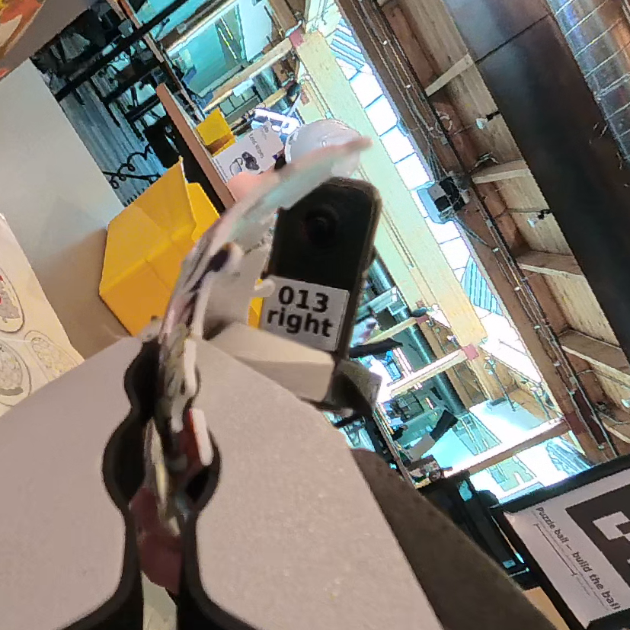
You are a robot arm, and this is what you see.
Question: Judging by depth only, is the point at (75, 458) nearer to the viewer than the point at (84, 235)? Answer yes or no.
Answer: yes

Question: What's the z-distance of the point at (595, 260) from the camera? Give it in centimeters.
Answer: 451.5

Question: depth check: the point at (59, 159) vs the point at (101, 110), which is farther
Answer: point at (101, 110)

Question: Between the point at (59, 159) and the point at (595, 260), how far is it? Give it in centimeters.
Answer: 433.7

Question: I'd like to know the distance between the point at (75, 458) and the point at (101, 110). Give it in centimeters.
Answer: 526.1

